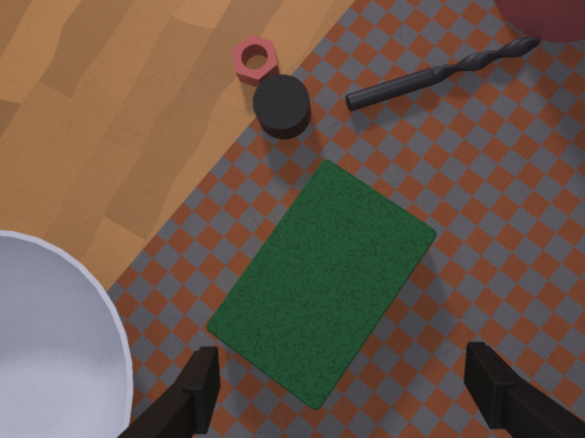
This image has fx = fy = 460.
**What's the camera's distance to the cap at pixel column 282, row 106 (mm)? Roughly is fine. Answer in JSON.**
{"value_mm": 263}

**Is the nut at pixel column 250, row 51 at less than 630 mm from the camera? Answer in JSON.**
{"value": true}

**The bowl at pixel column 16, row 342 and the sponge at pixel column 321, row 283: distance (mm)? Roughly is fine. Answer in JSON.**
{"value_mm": 186}

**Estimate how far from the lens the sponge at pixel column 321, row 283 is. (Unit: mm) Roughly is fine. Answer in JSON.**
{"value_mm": 238}

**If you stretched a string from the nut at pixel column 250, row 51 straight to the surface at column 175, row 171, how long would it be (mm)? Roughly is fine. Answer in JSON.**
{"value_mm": 88}

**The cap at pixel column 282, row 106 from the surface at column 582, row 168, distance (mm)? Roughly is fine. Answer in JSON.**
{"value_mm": 180}

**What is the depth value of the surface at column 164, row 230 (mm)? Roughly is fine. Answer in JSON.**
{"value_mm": 280}

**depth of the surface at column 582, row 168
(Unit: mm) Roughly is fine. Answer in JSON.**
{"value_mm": 264}

